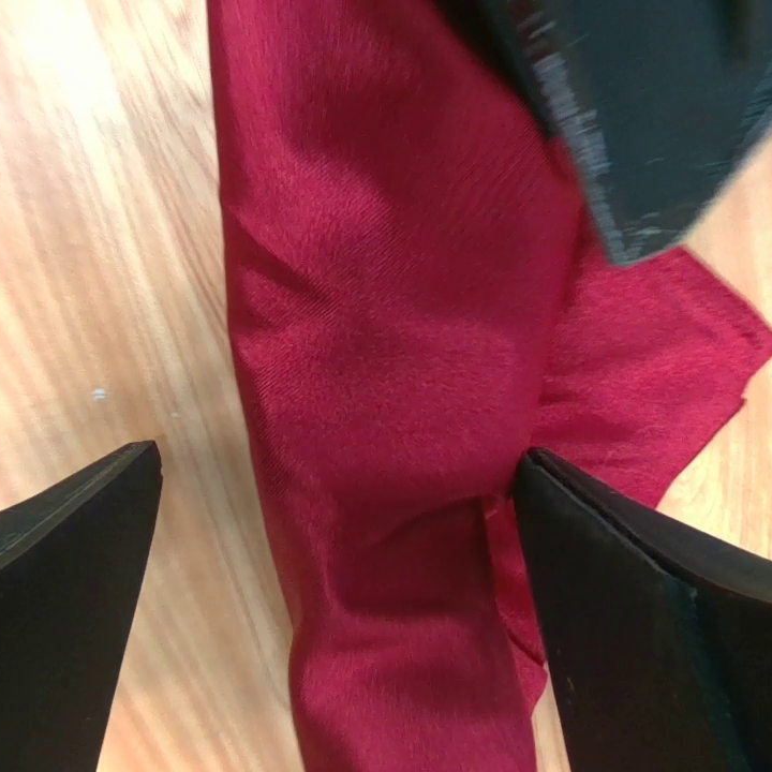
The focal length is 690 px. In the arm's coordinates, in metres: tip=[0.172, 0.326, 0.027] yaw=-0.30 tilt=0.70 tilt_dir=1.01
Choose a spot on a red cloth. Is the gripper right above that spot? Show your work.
Red cloth: pixel (446, 341)
Where the gripper would land: (332, 463)
Offset right in the image ≈ 0.023 m
Offset up in the image ≈ 0.026 m
Image right, in the arm's axes = (cos(yaw), sin(yaw)) = (cos(-0.30), sin(-0.30)) = (0.955, -0.296)
Image up, in the arm's axes = (-sin(yaw), cos(yaw)) = (0.296, 0.955)
Move = offset right * image right + offset up * image up = 0.023 * (0.955, -0.296) + 0.026 * (0.296, 0.955) = (0.030, 0.018) m
Target = tip + move = (0.172, 0.326) + (0.030, 0.018) = (0.202, 0.344) m
Distance to move = sqrt(0.030^2 + 0.018^2) = 0.035 m
Lined up (within 0.02 m)? 0.035 >= 0.02, so no
